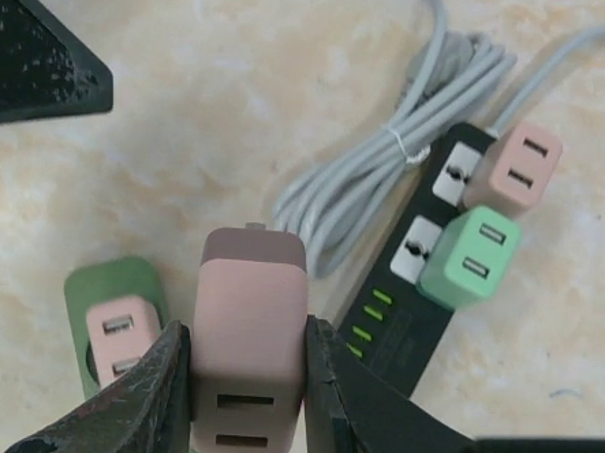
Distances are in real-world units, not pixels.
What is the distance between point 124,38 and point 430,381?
269mm

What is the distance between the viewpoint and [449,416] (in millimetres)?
325

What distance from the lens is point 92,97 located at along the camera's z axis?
0.162 metres

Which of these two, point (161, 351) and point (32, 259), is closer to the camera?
point (161, 351)

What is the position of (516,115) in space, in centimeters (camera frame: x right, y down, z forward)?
(13.2, -6.9, 37.6)

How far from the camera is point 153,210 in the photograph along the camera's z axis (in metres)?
0.332

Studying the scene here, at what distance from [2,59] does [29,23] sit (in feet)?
0.038

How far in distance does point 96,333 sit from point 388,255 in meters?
0.152

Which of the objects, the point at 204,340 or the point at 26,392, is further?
the point at 26,392

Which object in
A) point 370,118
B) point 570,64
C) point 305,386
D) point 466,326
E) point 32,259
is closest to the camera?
point 305,386

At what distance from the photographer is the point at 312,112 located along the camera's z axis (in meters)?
0.359

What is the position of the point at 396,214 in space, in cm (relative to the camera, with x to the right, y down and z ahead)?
(5.4, -0.6, 34.5)

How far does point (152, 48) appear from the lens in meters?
0.356

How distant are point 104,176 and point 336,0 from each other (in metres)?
0.183

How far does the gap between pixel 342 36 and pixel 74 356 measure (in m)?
0.248

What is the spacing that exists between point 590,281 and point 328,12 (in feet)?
0.747

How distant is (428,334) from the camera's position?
30.3cm

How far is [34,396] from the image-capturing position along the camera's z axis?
30.1cm

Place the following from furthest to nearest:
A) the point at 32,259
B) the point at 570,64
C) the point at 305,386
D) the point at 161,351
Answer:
the point at 570,64 → the point at 32,259 → the point at 305,386 → the point at 161,351

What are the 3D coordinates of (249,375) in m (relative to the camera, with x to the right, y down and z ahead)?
(-0.012, 0.034, 0.132)

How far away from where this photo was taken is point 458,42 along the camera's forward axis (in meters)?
0.344

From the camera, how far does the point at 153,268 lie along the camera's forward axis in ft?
1.064
